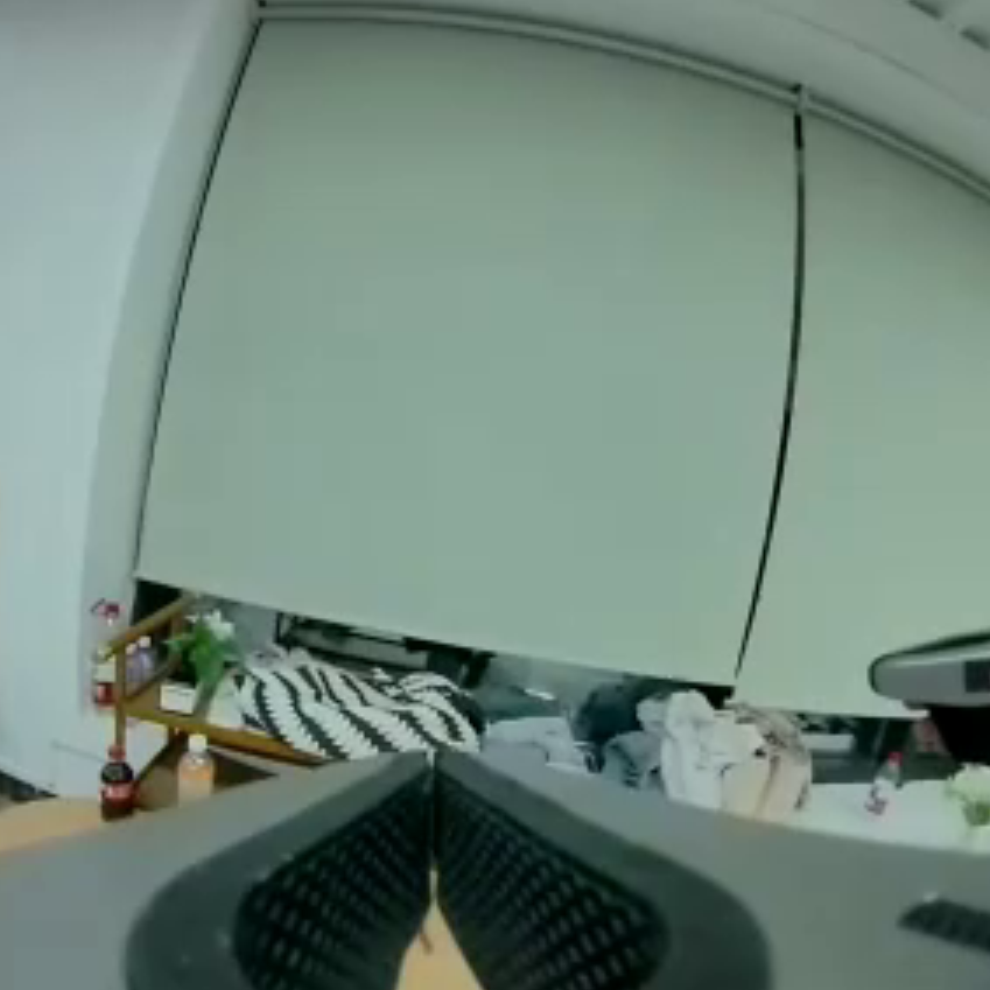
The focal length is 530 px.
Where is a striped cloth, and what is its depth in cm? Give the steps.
Pixel: (320, 708)
Endpoints: (243, 692), (474, 732)
Apparent size = √((474 − 243)² + (732 − 692)²) = 234 px
Actual size ≈ 44.5 cm
Depth = focal length × actual size ÷ apparent size = 530 × 44.5 ÷ 234 = 100.8 cm
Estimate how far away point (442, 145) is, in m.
1.317
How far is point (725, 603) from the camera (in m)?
1.363
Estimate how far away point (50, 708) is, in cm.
124.3
